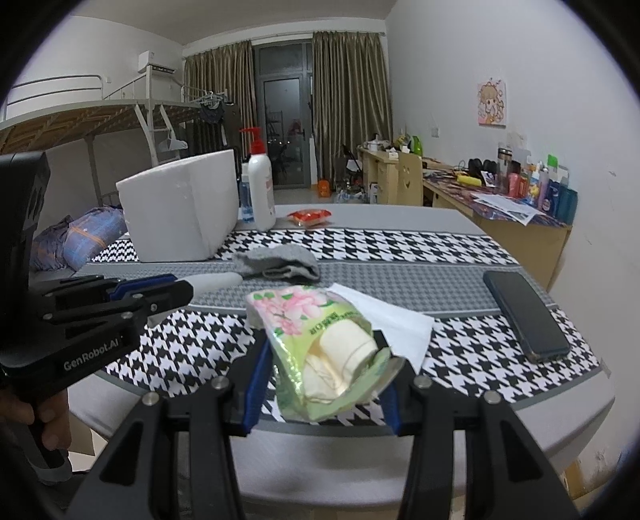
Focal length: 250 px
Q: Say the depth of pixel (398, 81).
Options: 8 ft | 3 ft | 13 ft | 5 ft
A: 8 ft
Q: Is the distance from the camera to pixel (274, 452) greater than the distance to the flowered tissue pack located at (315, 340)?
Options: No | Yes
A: Yes
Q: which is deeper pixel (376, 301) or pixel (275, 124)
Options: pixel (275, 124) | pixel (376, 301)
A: pixel (275, 124)
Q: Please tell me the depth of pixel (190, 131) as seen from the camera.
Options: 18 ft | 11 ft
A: 11 ft
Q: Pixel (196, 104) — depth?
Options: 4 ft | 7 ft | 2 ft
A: 7 ft
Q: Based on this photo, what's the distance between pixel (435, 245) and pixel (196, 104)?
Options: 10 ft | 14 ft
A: 10 ft
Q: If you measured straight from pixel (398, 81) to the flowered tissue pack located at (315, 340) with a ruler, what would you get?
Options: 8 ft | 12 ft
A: 12 ft
